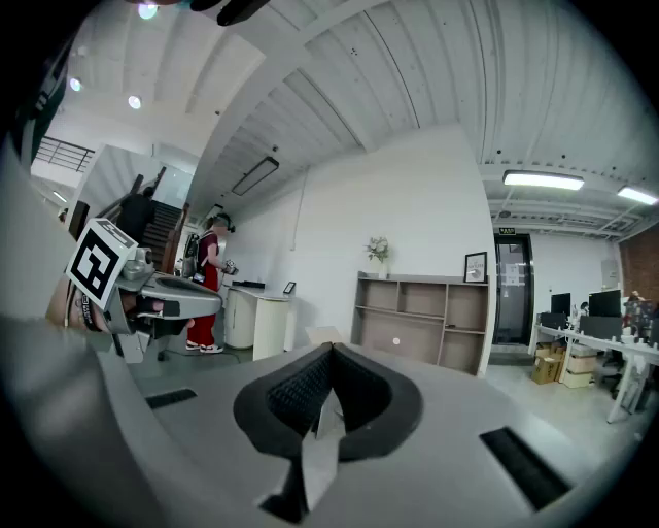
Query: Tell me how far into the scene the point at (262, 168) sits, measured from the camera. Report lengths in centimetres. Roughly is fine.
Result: 179 centimetres
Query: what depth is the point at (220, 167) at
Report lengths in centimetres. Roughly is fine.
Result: 219 centimetres
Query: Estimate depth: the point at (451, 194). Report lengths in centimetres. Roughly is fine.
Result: 101 centimetres
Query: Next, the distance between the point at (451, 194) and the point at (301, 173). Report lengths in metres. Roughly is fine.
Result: 2.16 metres
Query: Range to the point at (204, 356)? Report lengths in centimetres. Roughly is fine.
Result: 118 centimetres
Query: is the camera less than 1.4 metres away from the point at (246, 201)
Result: No
